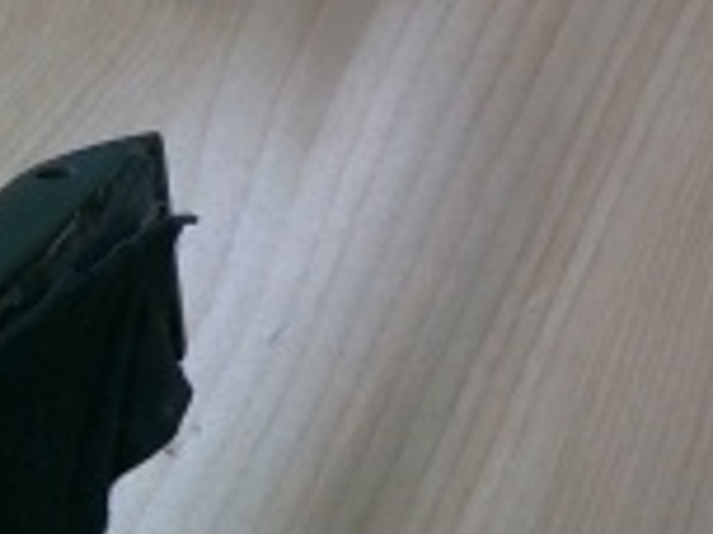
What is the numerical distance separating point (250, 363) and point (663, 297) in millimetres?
72

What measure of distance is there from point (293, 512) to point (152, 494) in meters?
0.023

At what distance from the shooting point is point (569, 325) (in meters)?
0.176

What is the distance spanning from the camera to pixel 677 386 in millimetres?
173

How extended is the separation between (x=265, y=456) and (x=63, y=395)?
97 mm

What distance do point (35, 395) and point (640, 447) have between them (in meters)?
0.121

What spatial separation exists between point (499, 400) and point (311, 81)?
67 mm

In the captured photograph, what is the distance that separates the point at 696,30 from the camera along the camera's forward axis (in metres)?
0.188

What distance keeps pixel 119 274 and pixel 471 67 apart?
0.386 feet

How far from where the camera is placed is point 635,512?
0.169 metres

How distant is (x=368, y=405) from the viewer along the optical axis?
6.89 inches

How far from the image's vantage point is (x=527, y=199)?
7.15 inches

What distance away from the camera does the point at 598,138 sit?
0.184 m

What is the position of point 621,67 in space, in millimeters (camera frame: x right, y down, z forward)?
(51, -38, 187)

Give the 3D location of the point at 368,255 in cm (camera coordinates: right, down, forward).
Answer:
(0.3, -0.2, 18.1)

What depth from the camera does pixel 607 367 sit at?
0.573ft

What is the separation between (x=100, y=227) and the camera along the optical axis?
0.083 meters

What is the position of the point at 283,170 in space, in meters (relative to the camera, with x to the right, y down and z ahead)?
(-0.012, -0.017, 0.184)
